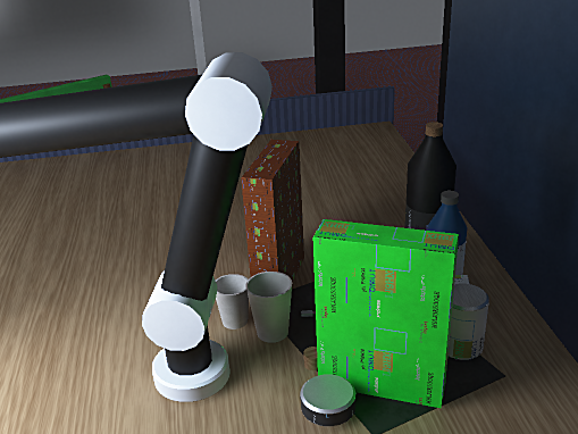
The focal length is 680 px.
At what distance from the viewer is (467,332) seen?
1107mm

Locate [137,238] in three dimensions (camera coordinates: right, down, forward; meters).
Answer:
(-0.345, 0.048, 1.553)

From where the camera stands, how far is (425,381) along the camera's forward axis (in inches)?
40.59

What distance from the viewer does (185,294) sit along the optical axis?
1.01 meters

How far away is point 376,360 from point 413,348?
0.217 ft

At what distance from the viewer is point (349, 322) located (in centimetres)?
102.1

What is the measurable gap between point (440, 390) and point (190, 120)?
0.55 meters

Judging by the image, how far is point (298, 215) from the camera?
1359 millimetres

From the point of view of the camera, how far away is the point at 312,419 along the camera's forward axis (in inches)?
40.32

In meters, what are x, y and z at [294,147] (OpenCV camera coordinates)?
(0.010, -0.131, 1.290)

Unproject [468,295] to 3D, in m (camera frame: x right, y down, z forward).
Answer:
(0.292, 0.129, 1.114)

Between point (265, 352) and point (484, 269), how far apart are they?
49.0 centimetres

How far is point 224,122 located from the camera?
33.53 inches

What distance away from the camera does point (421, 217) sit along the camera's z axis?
1.28 m

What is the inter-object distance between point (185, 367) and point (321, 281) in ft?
0.89

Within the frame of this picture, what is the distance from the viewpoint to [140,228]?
1589 millimetres
